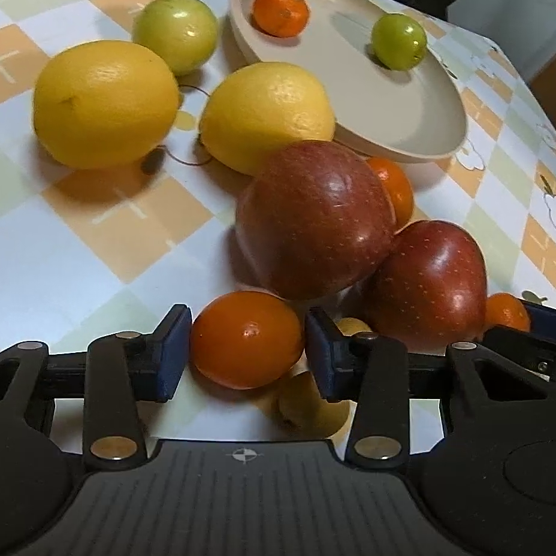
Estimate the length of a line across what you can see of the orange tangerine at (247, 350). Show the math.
Actual size ≈ 3.4 cm
Edges: (247, 290), (247, 390)
Apparent size = 390 - 290 = 100 px
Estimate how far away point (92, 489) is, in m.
0.051
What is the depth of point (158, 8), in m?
0.219
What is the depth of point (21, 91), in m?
0.202
